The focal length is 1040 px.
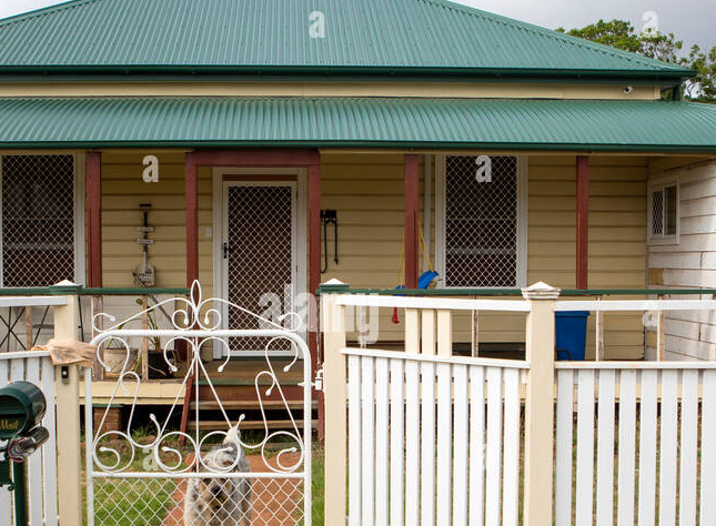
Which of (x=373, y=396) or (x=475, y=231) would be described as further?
(x=475, y=231)

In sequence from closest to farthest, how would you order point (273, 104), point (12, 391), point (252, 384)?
point (12, 391)
point (252, 384)
point (273, 104)

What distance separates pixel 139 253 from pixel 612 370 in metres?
9.22

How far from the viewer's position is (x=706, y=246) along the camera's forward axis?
12.2 metres

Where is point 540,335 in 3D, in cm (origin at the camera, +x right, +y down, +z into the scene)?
(79, 32, 455)

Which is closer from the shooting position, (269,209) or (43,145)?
(43,145)

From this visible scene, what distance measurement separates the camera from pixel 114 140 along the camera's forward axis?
11.4 meters

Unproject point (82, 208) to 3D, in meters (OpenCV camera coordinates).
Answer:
(-3.40, -0.67, 12.86)

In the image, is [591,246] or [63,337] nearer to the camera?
[63,337]

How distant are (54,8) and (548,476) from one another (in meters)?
12.3

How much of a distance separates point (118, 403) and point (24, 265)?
124 inches

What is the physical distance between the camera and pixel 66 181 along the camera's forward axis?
13004 millimetres

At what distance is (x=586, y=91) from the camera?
13.8m

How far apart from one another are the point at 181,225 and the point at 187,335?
26.9 ft

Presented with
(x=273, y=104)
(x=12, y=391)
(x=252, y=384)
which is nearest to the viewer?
(x=12, y=391)

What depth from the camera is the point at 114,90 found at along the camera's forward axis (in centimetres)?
1325

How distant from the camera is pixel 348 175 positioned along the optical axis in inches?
528

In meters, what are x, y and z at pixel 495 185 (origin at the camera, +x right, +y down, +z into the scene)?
(1.75, -0.97, 13.54)

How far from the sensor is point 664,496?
468 cm

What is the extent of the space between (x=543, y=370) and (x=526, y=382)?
5.2 inches

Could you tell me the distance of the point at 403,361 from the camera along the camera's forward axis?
4.95 metres

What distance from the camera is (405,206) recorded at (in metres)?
12.0

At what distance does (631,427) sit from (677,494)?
62 cm
